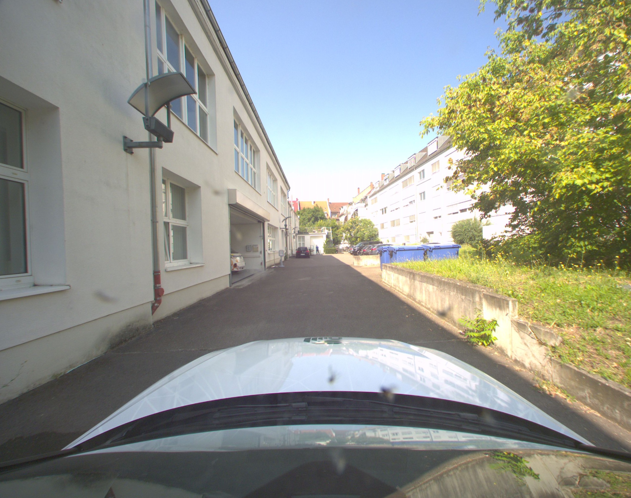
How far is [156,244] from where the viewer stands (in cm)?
478

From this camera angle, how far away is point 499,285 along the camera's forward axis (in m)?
3.78

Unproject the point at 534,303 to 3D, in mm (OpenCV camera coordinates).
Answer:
(2946, 757, 3232)

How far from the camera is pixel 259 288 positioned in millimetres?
9038

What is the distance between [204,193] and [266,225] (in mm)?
8886

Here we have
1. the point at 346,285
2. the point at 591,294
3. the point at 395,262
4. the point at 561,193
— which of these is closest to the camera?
the point at 591,294

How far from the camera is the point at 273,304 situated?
6.50m

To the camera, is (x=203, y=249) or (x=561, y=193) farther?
(x=203, y=249)

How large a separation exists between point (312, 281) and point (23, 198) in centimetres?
844

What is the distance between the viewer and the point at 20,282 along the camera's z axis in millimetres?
3138

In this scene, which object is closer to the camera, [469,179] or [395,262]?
[469,179]

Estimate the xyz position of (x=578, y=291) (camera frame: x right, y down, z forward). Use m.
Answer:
(3.52, 0.59, 3.21)

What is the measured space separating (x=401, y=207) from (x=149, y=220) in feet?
135

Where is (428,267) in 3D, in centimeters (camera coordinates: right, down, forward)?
(292, 52, 632)

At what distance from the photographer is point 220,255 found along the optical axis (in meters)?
8.22

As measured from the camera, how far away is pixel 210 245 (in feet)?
24.5

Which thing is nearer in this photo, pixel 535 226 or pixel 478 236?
pixel 535 226

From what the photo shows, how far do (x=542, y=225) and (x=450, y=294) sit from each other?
4.09 meters

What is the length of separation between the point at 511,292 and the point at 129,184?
21.1ft

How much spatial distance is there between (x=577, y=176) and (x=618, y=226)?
2.85 metres

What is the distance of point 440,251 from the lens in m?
9.04

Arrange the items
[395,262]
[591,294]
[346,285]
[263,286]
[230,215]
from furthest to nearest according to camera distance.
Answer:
[230,215], [263,286], [346,285], [395,262], [591,294]

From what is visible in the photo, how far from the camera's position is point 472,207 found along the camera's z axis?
765 centimetres
